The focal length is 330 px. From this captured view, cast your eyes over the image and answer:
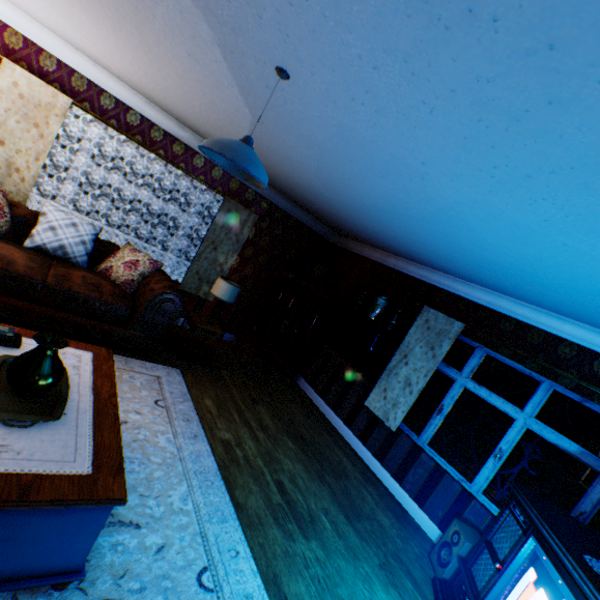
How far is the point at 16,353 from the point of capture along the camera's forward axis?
90.6 inches

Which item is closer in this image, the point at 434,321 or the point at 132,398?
the point at 132,398

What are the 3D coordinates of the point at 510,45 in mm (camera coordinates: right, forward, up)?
(705, 1137, 852)

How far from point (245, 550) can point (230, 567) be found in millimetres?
208

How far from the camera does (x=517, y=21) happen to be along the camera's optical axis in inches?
41.4

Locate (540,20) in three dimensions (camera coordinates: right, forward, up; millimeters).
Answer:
(717, 1014, 832)

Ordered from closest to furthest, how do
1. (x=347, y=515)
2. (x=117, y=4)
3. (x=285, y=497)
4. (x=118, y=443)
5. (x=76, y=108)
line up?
1. (x=118, y=443)
2. (x=117, y=4)
3. (x=285, y=497)
4. (x=347, y=515)
5. (x=76, y=108)

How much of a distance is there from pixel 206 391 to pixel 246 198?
141 inches

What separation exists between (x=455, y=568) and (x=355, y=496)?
1.23 m

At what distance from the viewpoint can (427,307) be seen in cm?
526

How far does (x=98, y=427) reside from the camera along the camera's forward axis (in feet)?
6.79

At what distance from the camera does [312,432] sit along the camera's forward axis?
17.1ft

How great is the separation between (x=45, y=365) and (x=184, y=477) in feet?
5.43

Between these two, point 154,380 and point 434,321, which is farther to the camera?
point 434,321

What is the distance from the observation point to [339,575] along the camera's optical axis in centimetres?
288

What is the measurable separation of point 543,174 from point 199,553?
10.6ft

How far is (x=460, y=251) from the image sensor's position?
3666 millimetres

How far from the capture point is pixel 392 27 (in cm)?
133

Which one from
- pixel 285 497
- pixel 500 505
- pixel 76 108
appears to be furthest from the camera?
pixel 500 505

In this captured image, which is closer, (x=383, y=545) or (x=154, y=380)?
(x=383, y=545)

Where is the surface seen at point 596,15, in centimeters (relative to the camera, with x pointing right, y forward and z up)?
(81, 92, 77)

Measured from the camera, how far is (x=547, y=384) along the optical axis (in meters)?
3.96

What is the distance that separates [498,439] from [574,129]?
4.25 m
